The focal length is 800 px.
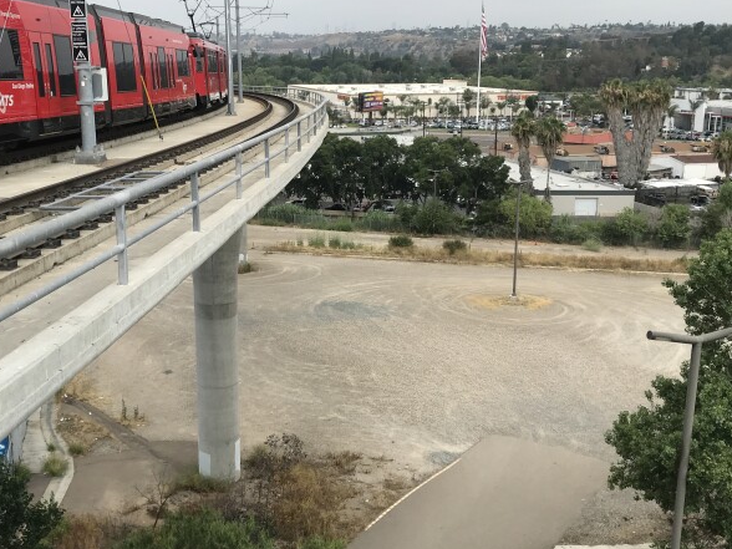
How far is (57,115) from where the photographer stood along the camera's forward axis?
1760 cm

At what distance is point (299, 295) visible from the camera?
38.7 meters

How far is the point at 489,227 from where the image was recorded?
57.7 meters

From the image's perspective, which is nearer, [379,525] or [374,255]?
[379,525]

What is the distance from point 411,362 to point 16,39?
18.1m

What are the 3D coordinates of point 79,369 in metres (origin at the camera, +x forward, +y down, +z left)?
(6.26, 0.76, 2.30)

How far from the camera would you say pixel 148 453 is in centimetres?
2154

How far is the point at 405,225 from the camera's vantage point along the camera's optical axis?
5837 cm

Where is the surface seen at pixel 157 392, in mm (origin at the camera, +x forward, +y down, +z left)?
(26224, 3940, 6946)

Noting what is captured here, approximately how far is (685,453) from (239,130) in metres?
19.1

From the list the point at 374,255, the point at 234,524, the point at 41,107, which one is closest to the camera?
the point at 234,524

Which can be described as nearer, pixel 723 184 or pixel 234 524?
pixel 234 524

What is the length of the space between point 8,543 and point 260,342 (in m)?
19.1

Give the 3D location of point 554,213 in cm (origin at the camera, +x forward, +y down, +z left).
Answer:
(6167, -465, -1427)

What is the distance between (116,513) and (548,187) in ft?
163

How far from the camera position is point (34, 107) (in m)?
16.4

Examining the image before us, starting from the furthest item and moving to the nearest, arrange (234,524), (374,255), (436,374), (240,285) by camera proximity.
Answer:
(374,255) → (240,285) → (436,374) → (234,524)

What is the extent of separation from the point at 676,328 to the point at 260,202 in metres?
26.0

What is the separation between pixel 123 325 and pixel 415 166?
5763cm

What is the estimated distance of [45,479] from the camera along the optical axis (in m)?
19.6

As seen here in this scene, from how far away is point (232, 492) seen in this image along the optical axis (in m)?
19.3

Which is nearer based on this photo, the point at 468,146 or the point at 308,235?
the point at 308,235

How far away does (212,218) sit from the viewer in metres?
11.2
